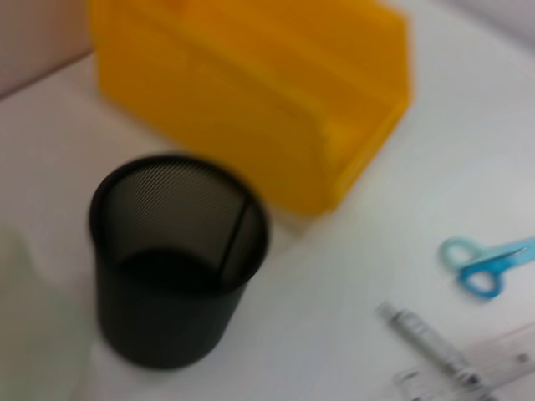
will need to grip the pen holder, how wide is it
Round it.
Answer: 8 cm.
I'd like the distance from the camera to the scissors. Round it.
Answer: 40 cm.
i need the depth for the bin
Round it.
Answer: 31 cm.
Report the depth value at the ruler. Round it.
Answer: 35 cm.
How long would a straight line from the pen holder at (175, 260) to the bin at (251, 93) be? Round it.
Answer: 12 cm.
